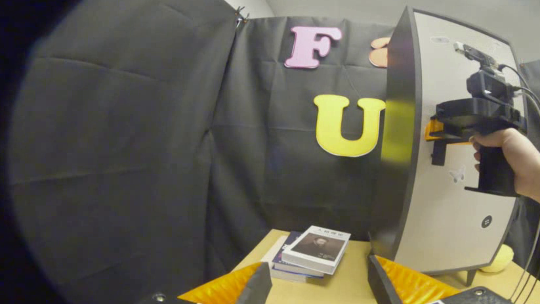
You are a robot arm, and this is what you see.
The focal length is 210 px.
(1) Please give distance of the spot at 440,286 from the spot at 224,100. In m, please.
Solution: About 1.140 metres
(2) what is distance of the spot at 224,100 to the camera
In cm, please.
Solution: About 107.8 centimetres
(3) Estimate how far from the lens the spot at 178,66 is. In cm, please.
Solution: About 84.9 centimetres
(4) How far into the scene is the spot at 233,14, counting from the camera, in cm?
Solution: About 109.8 centimetres
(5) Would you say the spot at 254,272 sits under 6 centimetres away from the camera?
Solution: No
